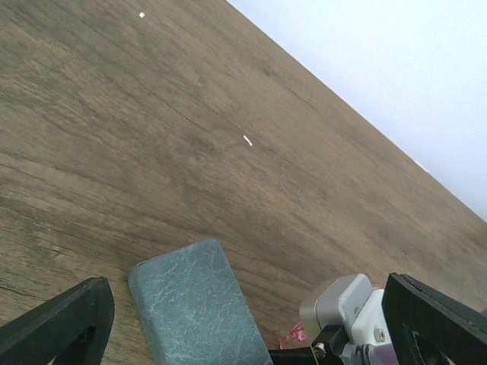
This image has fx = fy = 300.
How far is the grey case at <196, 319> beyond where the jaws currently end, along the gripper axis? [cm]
About 6.3 cm along the axis.
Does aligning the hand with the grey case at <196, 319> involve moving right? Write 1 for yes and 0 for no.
0
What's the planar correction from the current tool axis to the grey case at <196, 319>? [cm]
You'd move 3.2 cm left and 8.5 cm down.
